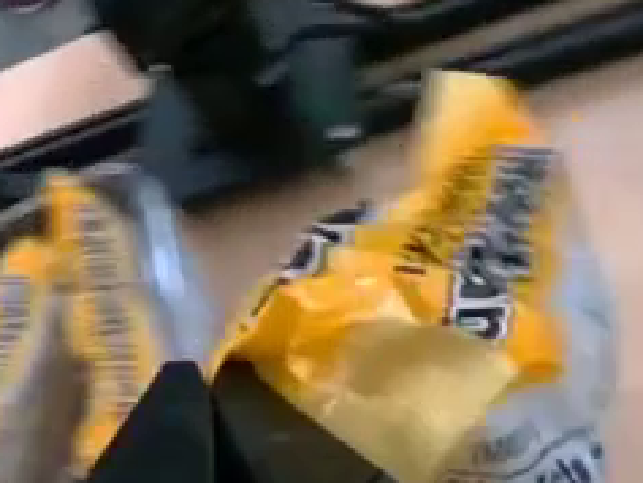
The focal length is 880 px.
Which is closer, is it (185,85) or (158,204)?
(158,204)

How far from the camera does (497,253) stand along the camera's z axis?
4.82 inches

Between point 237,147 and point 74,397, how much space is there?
0.613 feet

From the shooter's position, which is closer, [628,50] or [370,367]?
[370,367]

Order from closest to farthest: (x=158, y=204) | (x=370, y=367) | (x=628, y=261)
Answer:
(x=370, y=367)
(x=158, y=204)
(x=628, y=261)

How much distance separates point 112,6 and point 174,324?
6.04 inches

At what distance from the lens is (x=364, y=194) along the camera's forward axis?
17.74 inches

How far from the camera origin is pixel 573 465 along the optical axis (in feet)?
0.371

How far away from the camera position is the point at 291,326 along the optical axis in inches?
4.02

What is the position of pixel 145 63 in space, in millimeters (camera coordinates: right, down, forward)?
(-84, -84, 414)

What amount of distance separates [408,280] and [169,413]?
36mm

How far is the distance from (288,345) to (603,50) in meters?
0.381

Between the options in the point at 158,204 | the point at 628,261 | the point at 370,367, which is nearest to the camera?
the point at 370,367

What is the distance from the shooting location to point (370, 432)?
102 millimetres

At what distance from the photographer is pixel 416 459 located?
0.336 ft

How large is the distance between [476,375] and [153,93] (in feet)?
1.498

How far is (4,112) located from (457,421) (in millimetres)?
596

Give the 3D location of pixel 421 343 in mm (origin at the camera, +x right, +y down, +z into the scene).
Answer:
(11, 12, 106)

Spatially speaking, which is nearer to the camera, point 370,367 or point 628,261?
point 370,367

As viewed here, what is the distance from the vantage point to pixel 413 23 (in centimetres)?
48.2

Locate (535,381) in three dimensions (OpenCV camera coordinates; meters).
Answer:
(0.025, 0.017, 0.112)

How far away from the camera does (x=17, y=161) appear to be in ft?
1.775

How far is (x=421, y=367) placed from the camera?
0.105 metres
